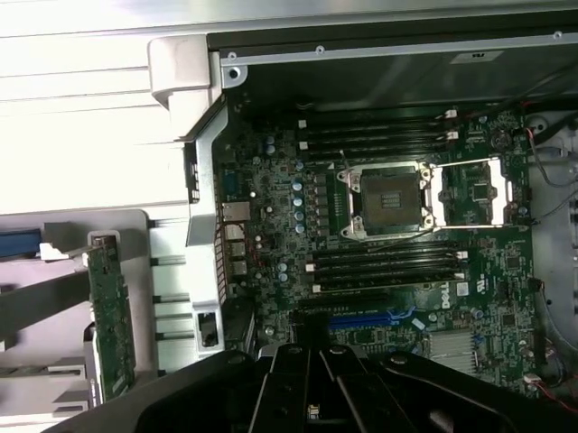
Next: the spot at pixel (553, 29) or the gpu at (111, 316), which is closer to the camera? spot at pixel (553, 29)
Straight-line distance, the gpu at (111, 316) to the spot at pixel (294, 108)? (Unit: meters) 0.249
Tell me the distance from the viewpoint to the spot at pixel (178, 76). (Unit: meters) 0.200
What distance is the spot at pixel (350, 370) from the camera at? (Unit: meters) 0.098
